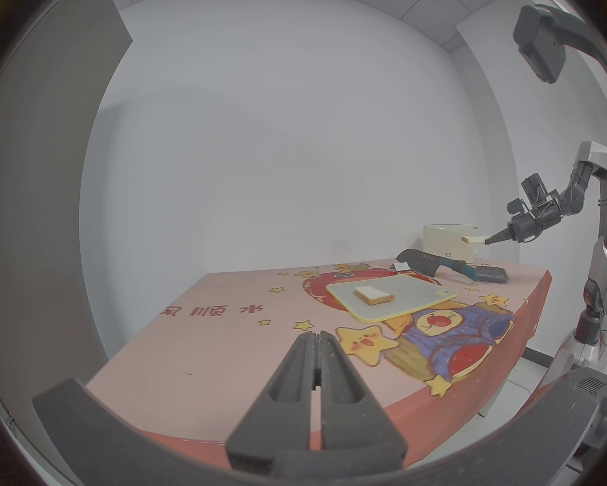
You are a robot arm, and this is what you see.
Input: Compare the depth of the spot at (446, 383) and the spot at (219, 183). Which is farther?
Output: the spot at (219, 183)
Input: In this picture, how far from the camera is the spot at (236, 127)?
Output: around 61.1 cm
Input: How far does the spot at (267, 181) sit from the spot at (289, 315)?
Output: around 52.3 cm
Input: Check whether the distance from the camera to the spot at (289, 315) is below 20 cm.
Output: no
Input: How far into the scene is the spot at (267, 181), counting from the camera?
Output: around 65.4 cm
